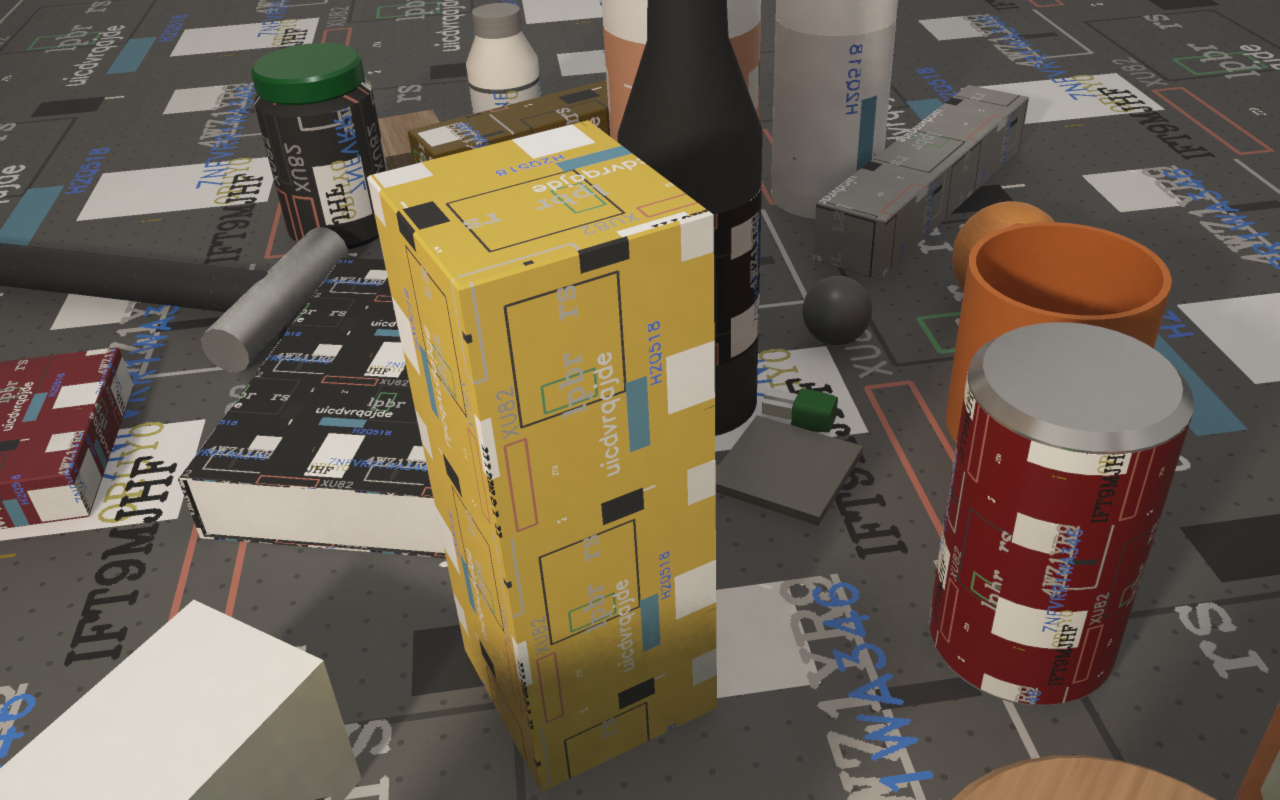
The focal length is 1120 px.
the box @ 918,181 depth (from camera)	64.1 cm
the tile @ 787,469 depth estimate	49.4 cm
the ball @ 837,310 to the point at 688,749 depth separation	16.9 cm
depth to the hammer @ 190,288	61.8 cm
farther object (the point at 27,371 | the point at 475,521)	the point at 27,371
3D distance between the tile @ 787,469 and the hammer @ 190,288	34.8 cm
